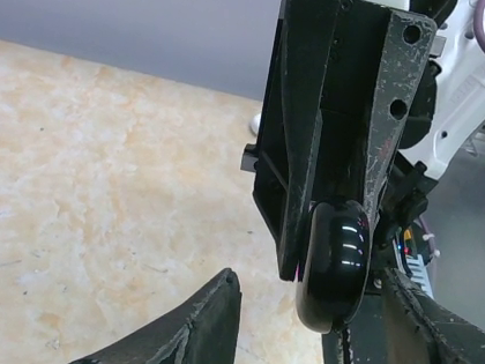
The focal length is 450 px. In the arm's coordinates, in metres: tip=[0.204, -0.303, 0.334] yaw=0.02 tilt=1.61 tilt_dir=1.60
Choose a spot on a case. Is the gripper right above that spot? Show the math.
Case: pixel (334, 262)
Spot straight below the gripper: (311, 280)
Error right in the image ≈ 0.004 m
Error up in the image ≈ -0.001 m
Image right, in the arm's axes = (cos(yaw), sin(yaw)) = (cos(0.02), sin(0.02)) = (1.000, 0.020)
Image up, in the arm's axes = (-sin(yaw), cos(yaw)) = (-0.020, 1.000)
Move = error right × image right + error up × image up = 0.004 × (1.000, 0.020) + (-0.001) × (-0.020, 1.000) = (0.004, -0.001) m
New position = tip + move = (0.204, -0.303) + (0.004, -0.001) = (0.208, -0.304) m
Distance to move = √(0.004² + (-0.001)²) = 0.004 m
Lined up (within 0.02 m)? 0.004 < 0.02, so yes
